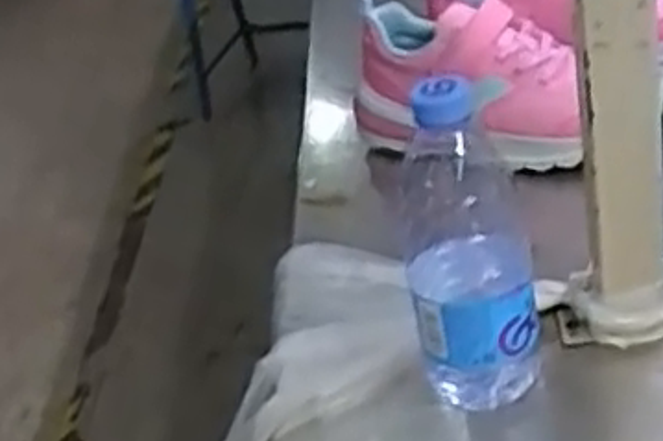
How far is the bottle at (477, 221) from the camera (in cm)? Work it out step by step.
Edges: (437, 76), (492, 409)
Physical size ≈ 19.2 cm
Apparent size = √((492 - 437)² + (409 - 76)²) = 338 px
Focal length ≈ 1160 px
Distance from the camera = focal length × physical size / apparent size = 1160 × 19.2 / 338 = 65.9 cm
